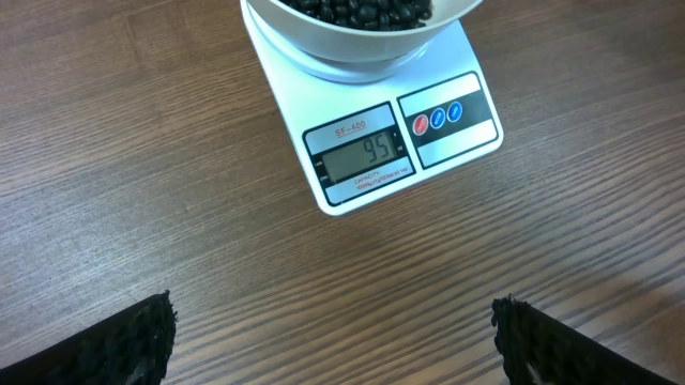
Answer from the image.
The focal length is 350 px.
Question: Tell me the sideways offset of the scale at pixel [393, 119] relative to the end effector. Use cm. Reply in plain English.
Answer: The lateral offset of the scale at pixel [393, 119] from the gripper fingertips is 3.6cm right.

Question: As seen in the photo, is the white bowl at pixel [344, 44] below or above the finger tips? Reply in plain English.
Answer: The white bowl at pixel [344, 44] appears above the finger tips in the photo.

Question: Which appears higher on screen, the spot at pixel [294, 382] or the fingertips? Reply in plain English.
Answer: The fingertips are higher in the picture.

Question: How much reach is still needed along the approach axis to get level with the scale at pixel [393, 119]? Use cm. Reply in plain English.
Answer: For the fingertips to be even with the scale at pixel [393, 119], the arm must advance 17.5cm.

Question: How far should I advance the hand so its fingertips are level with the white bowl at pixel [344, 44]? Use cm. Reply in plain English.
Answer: Along the gripper's pointing direction, the white bowl at pixel [344, 44] lies ahead of the fingertips by 12.1cm.

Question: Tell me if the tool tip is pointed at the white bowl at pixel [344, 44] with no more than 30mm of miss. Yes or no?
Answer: no

